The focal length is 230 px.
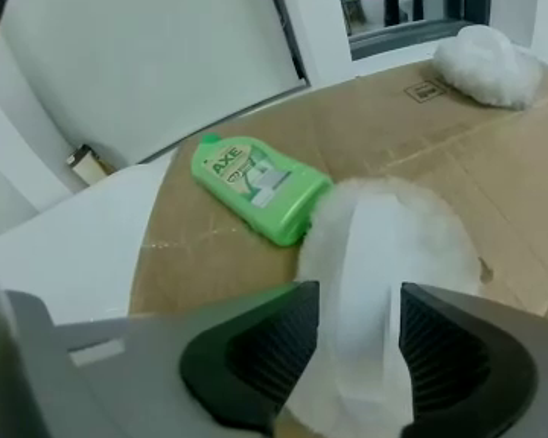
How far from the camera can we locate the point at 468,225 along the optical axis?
0.148m

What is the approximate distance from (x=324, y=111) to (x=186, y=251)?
0.901ft

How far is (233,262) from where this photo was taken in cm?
24.3

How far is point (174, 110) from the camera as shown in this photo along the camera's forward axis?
2.233ft

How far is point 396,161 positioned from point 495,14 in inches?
39.77

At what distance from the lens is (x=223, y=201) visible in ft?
0.903

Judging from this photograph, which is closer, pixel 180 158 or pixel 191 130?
pixel 180 158

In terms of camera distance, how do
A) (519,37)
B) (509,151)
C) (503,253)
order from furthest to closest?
(519,37) → (509,151) → (503,253)

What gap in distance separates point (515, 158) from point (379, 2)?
0.987 metres

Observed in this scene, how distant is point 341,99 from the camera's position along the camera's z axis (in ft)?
1.091

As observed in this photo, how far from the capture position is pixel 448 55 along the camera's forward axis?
0.216m

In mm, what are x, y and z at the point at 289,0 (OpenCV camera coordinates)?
(-4, -484, 391)

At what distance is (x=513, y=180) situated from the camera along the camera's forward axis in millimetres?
138

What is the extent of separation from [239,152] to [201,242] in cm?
11.4

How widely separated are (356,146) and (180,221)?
0.242 metres

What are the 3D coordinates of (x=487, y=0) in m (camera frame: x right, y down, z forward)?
(0.762, -0.854, 0.375)

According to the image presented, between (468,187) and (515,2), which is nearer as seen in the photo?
(468,187)

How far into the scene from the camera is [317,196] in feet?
0.715

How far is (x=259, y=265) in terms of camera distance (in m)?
0.229

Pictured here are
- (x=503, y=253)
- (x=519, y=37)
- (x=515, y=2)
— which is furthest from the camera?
(x=519, y=37)

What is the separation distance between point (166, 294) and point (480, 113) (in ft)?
1.415

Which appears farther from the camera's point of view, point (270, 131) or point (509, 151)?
point (270, 131)

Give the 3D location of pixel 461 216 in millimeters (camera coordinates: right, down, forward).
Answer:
(158, 4, 154)
